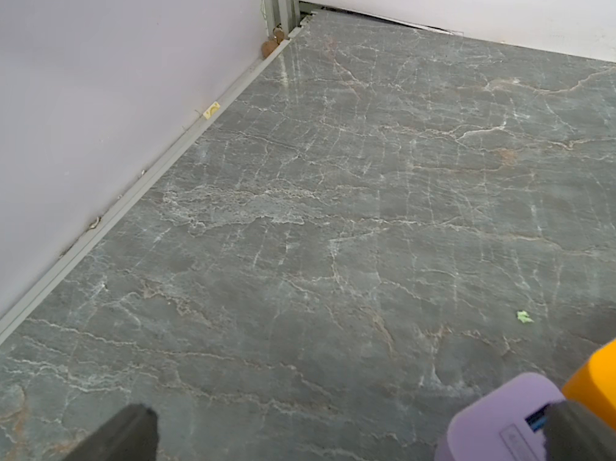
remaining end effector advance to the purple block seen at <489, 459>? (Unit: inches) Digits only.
1.0
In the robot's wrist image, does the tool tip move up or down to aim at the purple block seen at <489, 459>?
down
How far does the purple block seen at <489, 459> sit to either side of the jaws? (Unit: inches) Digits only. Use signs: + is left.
-2.0
